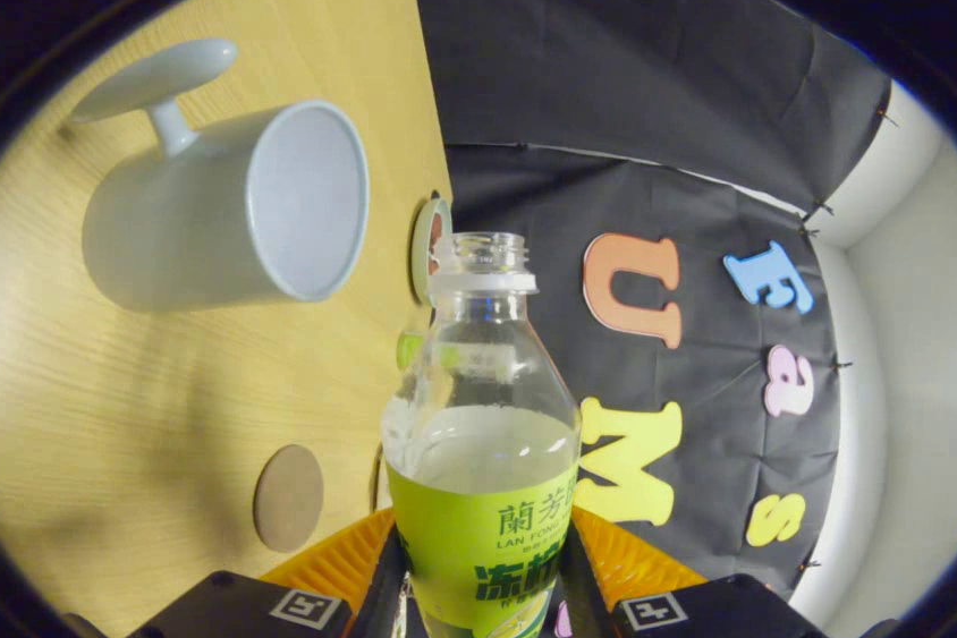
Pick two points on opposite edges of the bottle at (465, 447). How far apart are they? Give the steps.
True span: about 5.5 cm
Edges: (384, 452), (579, 441)
Span in pixels = sqrt((579 - 384)^2 + (452 - 441)^2) = 195 px
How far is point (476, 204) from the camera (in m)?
0.810
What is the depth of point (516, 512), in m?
0.091
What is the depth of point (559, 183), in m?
0.820
